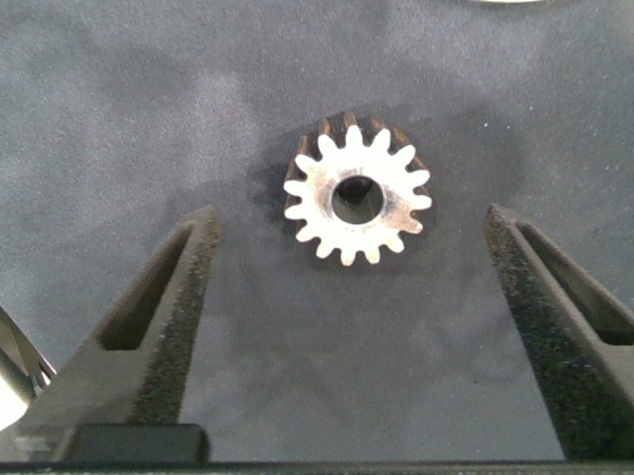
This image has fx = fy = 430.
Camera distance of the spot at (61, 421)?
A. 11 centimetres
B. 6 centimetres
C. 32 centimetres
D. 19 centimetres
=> B.
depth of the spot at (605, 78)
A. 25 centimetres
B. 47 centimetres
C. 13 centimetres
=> C.
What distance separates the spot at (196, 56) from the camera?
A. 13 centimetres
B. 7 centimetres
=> A.
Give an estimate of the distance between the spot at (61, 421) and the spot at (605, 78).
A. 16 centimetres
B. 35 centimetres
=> A.
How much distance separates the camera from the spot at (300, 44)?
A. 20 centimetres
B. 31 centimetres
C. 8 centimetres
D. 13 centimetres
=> D.
